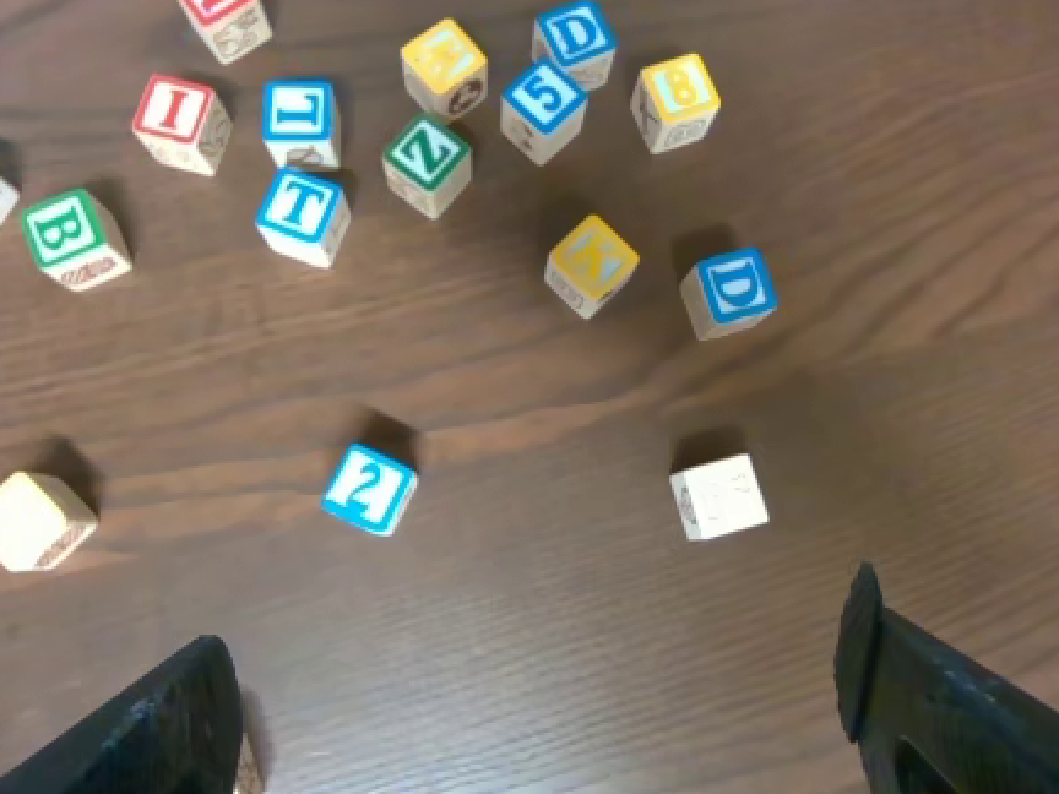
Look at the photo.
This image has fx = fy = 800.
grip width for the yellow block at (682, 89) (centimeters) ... 3.0
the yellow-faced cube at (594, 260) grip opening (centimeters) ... 3.7
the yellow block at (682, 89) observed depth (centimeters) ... 37.0
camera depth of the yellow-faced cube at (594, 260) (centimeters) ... 35.2
